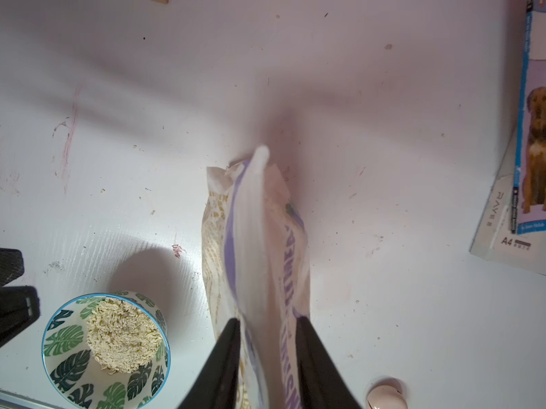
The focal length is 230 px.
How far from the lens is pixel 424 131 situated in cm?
26.3

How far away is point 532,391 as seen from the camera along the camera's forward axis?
32.0 centimetres

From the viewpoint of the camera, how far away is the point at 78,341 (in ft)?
0.796

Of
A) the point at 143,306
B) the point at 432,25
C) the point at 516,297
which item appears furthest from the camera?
the point at 516,297

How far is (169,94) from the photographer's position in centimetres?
24.1

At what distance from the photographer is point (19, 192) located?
0.245m

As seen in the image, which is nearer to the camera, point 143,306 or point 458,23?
point 143,306

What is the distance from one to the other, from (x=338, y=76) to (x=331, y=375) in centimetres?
25.9

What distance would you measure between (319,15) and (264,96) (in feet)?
0.316

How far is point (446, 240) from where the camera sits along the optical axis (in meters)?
0.283

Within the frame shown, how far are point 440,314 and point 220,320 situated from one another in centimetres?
28.7

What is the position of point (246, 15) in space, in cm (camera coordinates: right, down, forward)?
(-2.8, -18.4, 23.5)

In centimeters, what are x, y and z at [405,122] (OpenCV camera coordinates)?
(14.8, -8.6, 26.1)

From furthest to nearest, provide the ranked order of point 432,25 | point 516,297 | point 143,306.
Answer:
point 516,297 → point 432,25 → point 143,306

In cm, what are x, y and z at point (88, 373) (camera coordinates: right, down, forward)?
(-19.8, 16.9, 24.1)

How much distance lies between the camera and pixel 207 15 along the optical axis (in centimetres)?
23.3

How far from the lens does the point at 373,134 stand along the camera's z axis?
260mm

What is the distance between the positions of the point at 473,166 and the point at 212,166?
30.0 cm

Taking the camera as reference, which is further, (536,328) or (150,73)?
(536,328)

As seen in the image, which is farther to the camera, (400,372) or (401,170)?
(400,372)

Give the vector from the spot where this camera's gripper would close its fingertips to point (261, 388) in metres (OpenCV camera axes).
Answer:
(-0.001, 0.008, -0.018)

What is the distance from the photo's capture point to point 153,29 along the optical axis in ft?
0.758

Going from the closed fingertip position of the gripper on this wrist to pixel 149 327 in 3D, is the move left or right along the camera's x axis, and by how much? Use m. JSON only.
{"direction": "left", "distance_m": 0.134}

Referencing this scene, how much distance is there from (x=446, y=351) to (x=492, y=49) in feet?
1.102

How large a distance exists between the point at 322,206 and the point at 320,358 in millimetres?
206

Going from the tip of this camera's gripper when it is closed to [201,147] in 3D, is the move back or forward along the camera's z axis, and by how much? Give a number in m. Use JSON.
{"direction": "forward", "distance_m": 0.154}

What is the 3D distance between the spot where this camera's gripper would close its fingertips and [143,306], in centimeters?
17.8
